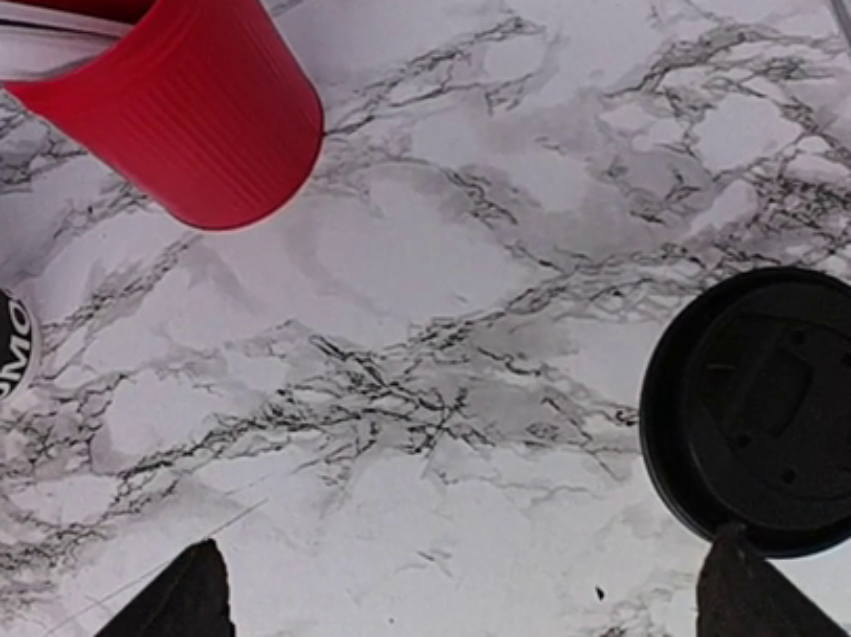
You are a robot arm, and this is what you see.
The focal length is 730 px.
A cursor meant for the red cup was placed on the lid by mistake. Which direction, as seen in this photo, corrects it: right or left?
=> left
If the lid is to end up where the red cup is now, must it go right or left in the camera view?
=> left
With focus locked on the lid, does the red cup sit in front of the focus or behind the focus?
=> behind the focus
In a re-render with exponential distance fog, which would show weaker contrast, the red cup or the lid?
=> the red cup
